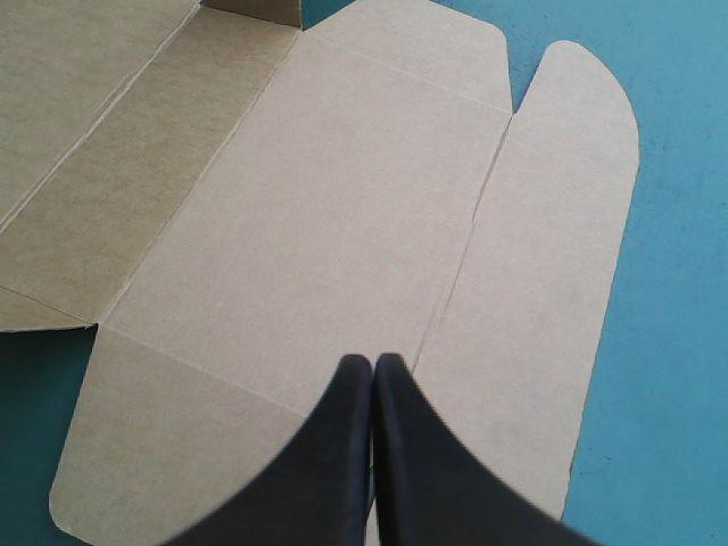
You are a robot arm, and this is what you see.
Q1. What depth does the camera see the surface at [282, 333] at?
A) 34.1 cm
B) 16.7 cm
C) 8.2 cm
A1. A) 34.1 cm

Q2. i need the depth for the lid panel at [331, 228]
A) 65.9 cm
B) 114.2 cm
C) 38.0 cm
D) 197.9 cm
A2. C) 38.0 cm

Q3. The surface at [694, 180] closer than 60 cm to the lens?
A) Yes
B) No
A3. A) Yes

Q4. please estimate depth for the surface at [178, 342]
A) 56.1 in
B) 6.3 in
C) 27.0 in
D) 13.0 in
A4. D) 13.0 in

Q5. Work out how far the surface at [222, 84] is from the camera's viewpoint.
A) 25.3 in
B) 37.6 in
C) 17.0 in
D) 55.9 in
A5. C) 17.0 in

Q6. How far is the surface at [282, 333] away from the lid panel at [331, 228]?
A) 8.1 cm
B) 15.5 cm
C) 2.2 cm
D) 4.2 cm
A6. A) 8.1 cm

